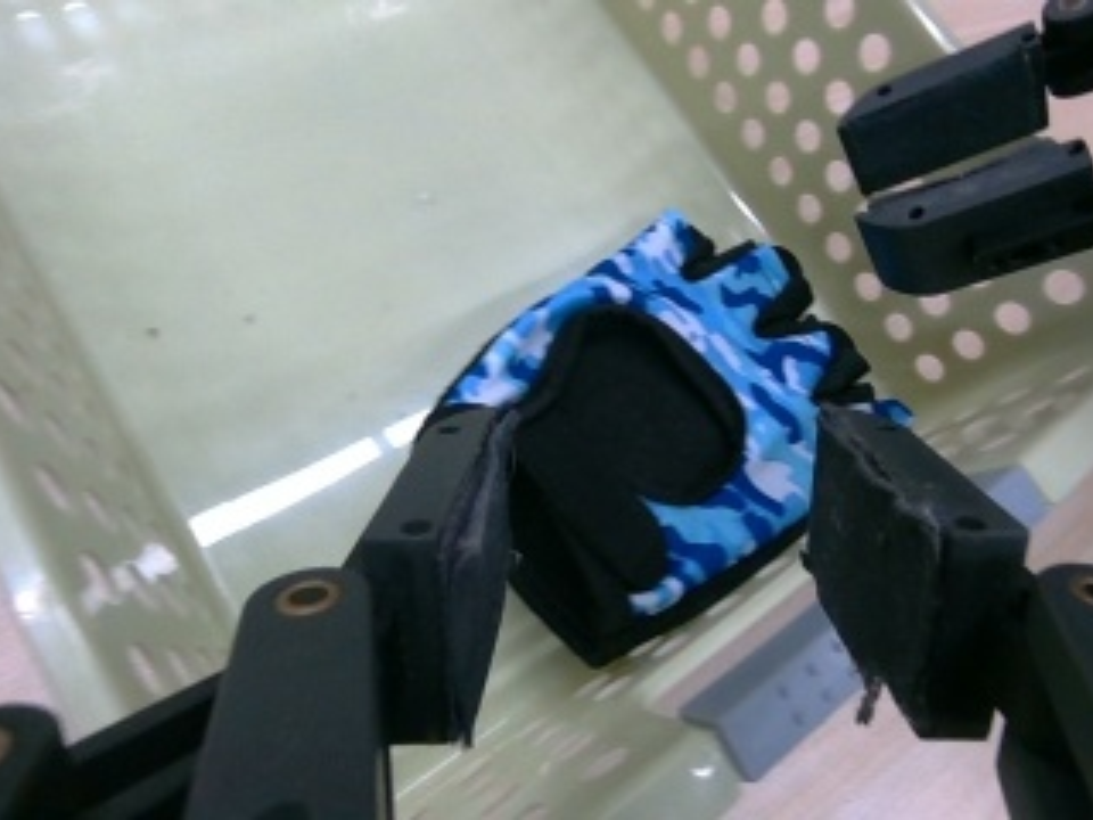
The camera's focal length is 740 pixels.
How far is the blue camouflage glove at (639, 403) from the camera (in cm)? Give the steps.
True span ≈ 8.0 cm
Opposite edges: (560, 291), (757, 570)
Span in pixels = sqrt((757 - 560)^2 + (570 - 291)^2) = 342 px
Distance = focal length * true span / span in pixels = 740 * 8.0 / 342 = 17.3 cm
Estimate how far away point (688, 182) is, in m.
0.246
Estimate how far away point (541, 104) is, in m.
0.241
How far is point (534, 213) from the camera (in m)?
0.226
